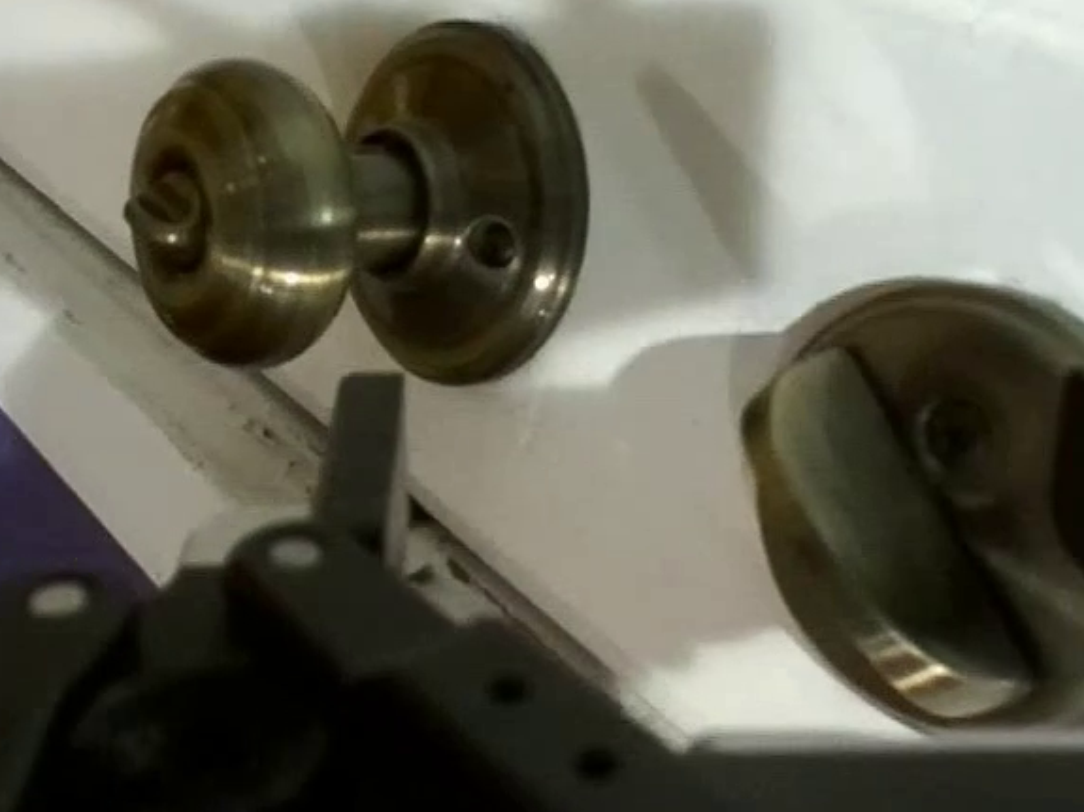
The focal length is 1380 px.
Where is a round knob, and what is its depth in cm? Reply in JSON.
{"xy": [246, 215], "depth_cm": 21.7}
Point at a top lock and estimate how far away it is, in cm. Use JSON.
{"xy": [900, 515], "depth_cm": 17.9}
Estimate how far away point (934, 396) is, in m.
0.182
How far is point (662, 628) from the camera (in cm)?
23.0
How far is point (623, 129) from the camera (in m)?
0.233
